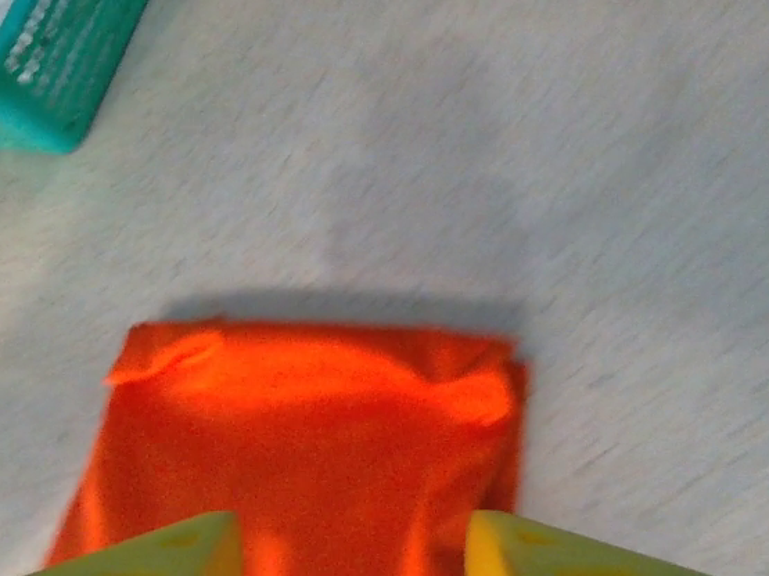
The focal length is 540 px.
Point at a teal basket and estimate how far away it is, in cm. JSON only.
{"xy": [36, 89], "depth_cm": 38.8}
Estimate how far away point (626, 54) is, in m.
0.315
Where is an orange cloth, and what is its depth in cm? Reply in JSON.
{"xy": [354, 443], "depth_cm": 26.9}
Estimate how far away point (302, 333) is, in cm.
28.6
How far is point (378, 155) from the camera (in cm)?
35.0
